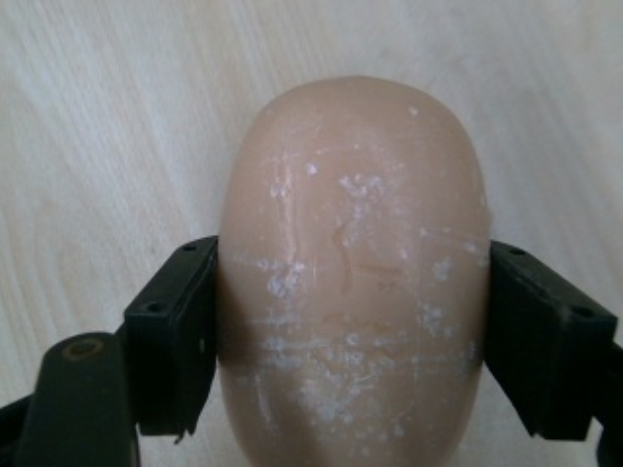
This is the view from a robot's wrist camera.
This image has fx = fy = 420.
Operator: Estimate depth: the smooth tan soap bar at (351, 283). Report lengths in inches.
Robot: 3 inches
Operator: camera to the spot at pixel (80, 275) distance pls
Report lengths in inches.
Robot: 5 inches
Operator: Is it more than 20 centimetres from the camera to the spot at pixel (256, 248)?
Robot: no
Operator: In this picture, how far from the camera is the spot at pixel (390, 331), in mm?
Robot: 71 millimetres
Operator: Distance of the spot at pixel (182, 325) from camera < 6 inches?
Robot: yes
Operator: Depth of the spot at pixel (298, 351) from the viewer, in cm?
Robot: 7 centimetres
